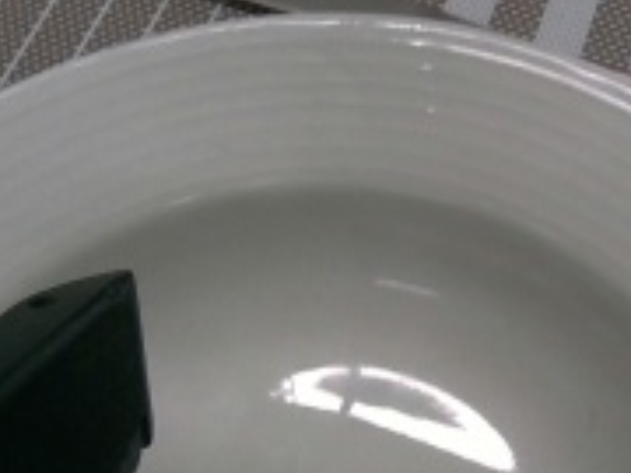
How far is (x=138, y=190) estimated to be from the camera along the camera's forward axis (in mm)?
139

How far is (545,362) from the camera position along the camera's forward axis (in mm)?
130

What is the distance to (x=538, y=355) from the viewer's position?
13.1 cm

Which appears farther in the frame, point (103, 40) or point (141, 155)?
point (103, 40)

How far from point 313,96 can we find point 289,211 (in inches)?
0.82

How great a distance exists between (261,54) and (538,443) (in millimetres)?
85

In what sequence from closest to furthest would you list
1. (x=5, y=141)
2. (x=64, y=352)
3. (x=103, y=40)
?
1. (x=64, y=352)
2. (x=5, y=141)
3. (x=103, y=40)

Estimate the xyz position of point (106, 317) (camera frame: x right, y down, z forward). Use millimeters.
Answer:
(-21, 8, 84)

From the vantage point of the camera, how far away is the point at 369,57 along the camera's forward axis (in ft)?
0.446

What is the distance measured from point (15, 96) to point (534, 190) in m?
0.091

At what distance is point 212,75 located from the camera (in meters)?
0.140

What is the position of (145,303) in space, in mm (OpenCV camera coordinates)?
(-29, 12, 143)

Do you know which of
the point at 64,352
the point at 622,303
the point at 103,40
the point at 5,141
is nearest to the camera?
the point at 64,352

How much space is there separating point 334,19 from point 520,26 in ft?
0.184

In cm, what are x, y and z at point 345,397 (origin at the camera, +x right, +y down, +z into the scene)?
(0.6, 2.9, 13.9)

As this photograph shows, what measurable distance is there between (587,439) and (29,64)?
14.9cm

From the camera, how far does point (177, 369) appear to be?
0.471 feet

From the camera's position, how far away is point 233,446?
14.0 centimetres

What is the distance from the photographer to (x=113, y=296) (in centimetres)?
8.6

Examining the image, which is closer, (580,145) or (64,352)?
(64,352)

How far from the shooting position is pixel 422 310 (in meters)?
0.138

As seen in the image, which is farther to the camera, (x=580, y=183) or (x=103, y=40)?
(x=103, y=40)

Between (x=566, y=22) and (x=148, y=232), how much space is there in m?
0.104
